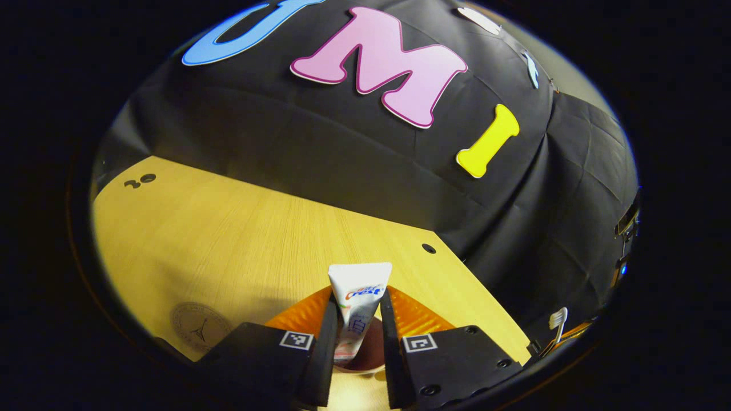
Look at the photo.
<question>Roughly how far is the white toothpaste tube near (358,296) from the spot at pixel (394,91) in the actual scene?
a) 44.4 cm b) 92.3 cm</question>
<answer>a</answer>
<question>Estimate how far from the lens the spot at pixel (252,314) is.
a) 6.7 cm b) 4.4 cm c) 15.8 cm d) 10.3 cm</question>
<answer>c</answer>
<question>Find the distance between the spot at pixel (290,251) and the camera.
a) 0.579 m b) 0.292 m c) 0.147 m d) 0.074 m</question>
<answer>b</answer>
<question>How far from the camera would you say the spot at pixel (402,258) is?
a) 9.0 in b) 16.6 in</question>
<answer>b</answer>
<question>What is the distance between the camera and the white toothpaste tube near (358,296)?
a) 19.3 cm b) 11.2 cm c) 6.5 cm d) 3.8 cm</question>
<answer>b</answer>
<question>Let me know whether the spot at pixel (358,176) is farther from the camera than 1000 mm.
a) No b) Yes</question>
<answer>a</answer>
